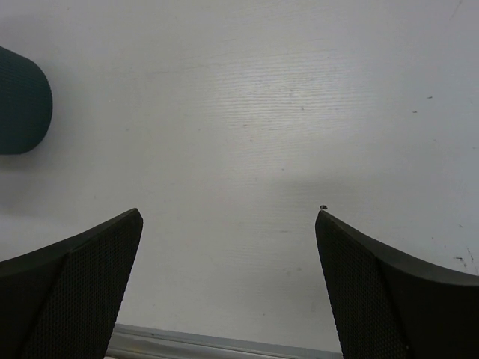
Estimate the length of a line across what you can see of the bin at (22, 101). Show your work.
Real size ≈ 14.6 cm
Edges: (26, 58), (26, 152)
Size in pixels = 152 - 58 = 94 px
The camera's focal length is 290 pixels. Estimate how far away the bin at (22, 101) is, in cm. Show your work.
Distance = focal length × real size / size in pixels = 290 × 14.6 / 94 = 45.0 cm
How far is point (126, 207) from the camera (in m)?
0.444
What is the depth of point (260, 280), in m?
0.394
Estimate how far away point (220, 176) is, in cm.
40.1
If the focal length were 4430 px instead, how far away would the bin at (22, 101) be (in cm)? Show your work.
Distance = focal length × real size / size in pixels = 4430 × 14.6 / 94 = 688.1 cm
